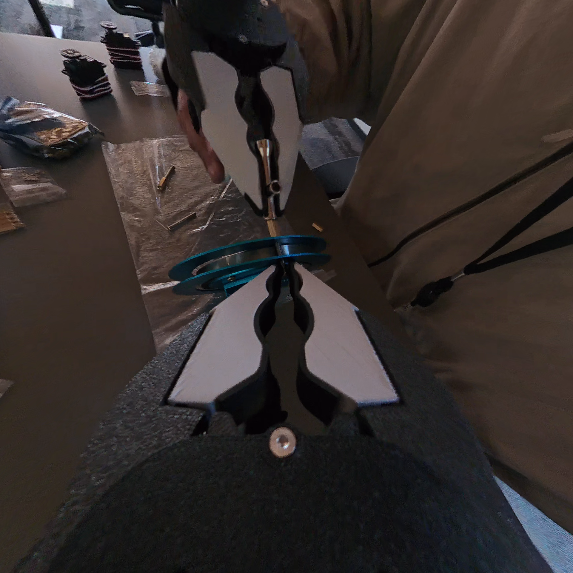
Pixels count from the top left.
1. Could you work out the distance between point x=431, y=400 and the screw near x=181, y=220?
0.276 m
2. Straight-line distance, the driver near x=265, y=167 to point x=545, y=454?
0.301 m
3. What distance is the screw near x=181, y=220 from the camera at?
0.267 m
